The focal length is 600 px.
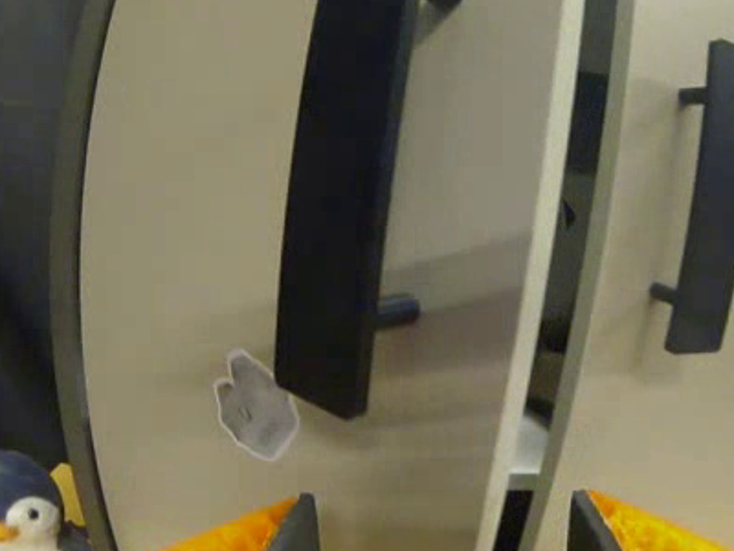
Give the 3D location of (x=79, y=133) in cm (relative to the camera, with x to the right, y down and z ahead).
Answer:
(-14.6, -7.7, 26.1)

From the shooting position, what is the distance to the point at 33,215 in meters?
0.774

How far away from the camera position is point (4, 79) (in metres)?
0.707

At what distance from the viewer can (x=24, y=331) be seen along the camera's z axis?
817 millimetres

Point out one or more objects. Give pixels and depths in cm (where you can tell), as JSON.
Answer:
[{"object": "small penguin toy", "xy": [19, 526], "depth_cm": 39.3}, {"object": "long black handle", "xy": [349, 149]}]

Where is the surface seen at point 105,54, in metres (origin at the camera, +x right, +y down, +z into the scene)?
(-0.135, -0.120, 0.253)

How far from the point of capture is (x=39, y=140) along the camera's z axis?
753 mm

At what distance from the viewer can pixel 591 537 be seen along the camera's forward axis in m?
0.120

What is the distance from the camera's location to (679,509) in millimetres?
238

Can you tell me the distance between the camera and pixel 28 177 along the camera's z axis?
29.83 inches

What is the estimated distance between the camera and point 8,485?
398 mm
